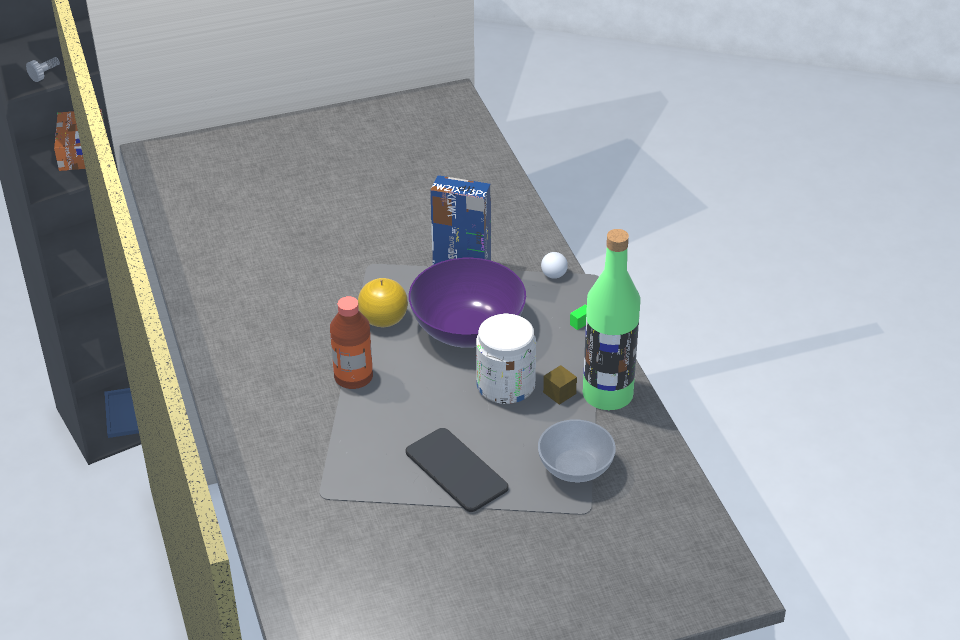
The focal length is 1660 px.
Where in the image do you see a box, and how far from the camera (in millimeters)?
[460,219], 2587 millimeters

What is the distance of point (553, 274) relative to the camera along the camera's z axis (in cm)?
266.4

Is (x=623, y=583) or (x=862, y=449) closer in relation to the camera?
(x=623, y=583)

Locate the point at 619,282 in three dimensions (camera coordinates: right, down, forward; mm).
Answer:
(195, -52, 2322)

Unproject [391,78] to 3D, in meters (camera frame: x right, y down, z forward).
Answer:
(-0.164, -0.447, 3.072)

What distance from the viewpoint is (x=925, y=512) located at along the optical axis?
3.52 metres

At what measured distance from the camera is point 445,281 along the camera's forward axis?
103.41 inches

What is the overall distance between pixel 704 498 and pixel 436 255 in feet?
2.01

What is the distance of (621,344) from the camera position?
7.792ft

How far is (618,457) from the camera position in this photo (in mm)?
2391

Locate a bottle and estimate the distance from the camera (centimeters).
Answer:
(611,330), 235.5 centimeters

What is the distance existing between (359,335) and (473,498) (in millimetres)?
304

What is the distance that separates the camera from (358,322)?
243.1 centimetres

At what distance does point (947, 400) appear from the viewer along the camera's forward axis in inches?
148.67

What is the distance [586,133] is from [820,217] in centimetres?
69.7

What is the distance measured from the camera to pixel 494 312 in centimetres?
261.5

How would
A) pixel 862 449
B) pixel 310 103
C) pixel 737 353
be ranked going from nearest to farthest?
pixel 310 103, pixel 862 449, pixel 737 353

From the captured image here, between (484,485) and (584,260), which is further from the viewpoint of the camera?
(584,260)

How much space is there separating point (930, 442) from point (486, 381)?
5.207 ft
